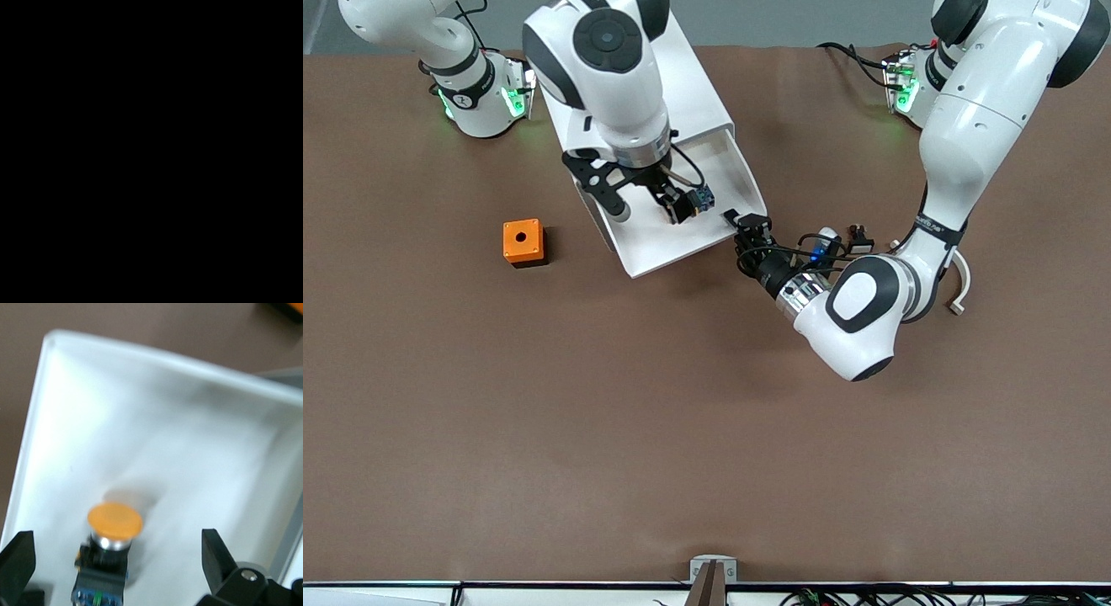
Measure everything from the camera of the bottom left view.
The left-right offset of the button at <111, 529> with respect to the end effector is 0.7 cm left.
The camera sees the button at <111, 529> at a depth of 20.6 cm.
